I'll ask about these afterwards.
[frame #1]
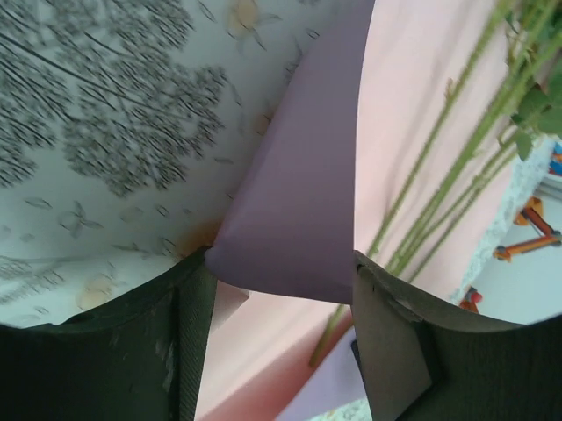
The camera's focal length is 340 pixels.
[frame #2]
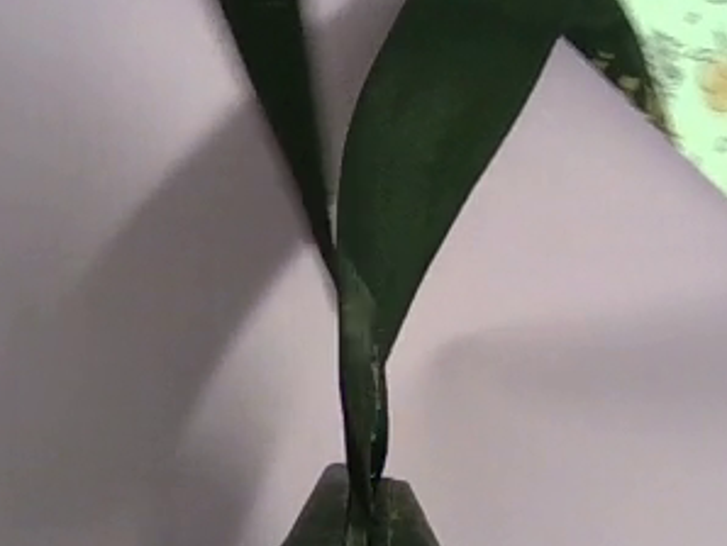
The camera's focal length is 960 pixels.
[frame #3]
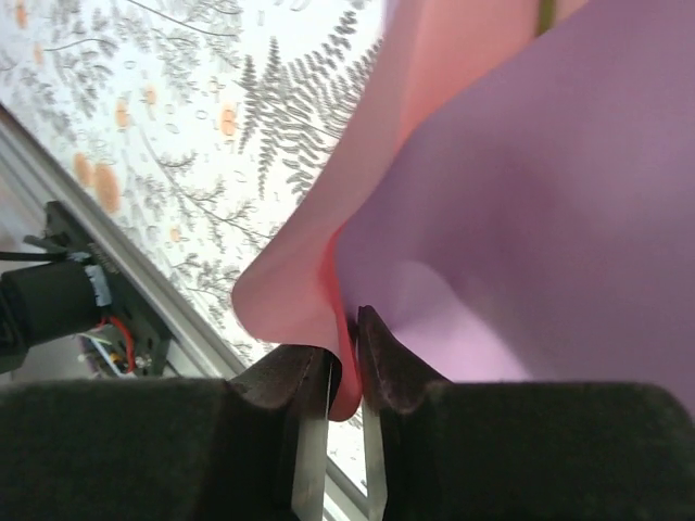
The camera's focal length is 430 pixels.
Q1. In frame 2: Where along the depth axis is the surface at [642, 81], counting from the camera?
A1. 228 mm

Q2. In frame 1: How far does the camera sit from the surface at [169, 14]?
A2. 104 mm

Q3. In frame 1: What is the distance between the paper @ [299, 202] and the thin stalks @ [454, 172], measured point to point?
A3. 270 mm

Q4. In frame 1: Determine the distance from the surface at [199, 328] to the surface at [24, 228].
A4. 64 mm

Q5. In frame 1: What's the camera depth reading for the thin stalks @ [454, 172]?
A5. 342 mm

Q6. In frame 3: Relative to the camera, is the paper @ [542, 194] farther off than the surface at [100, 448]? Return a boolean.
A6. True

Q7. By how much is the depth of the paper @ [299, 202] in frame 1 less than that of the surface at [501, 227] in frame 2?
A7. 50 mm

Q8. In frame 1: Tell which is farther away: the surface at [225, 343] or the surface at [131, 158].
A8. The surface at [225, 343]

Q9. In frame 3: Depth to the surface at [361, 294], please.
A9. 176 mm

